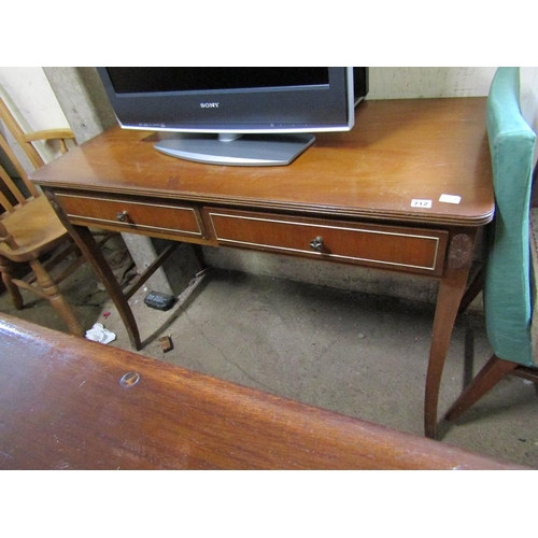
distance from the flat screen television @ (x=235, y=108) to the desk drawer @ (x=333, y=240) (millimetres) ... 432
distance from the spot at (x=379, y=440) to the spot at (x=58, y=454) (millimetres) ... 412
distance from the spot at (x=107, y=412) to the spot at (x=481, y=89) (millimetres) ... 1163
